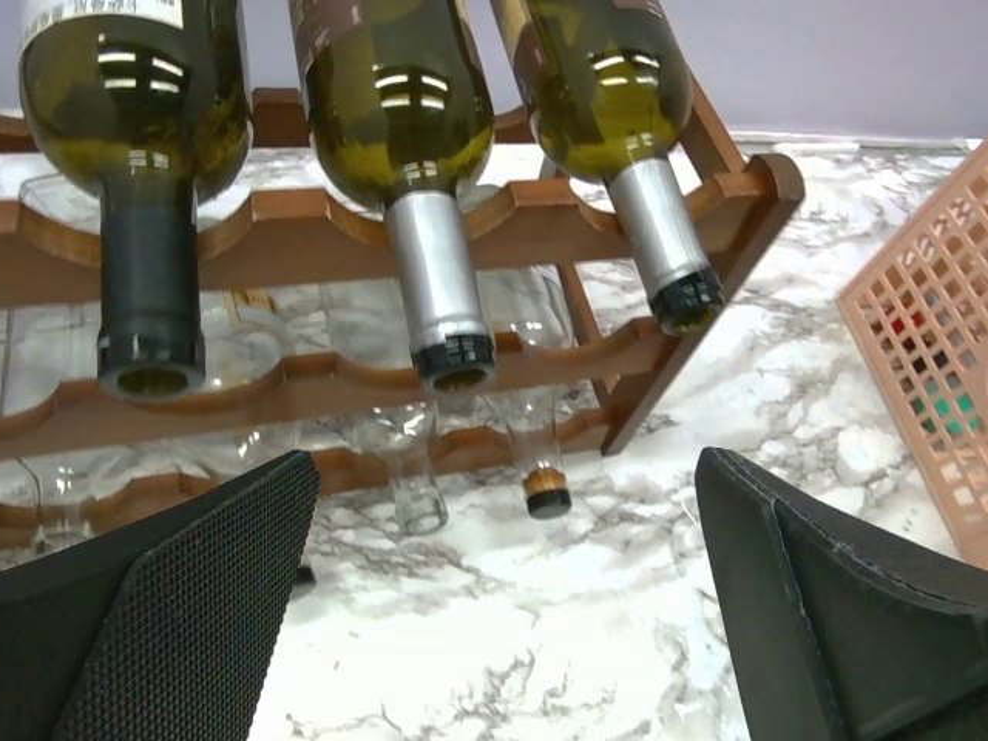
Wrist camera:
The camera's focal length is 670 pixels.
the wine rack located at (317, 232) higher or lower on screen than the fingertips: higher
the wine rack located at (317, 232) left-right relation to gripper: left
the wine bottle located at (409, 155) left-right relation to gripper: left
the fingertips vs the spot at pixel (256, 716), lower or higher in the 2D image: higher
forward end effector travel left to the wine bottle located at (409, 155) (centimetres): 14
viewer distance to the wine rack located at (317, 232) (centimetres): 24
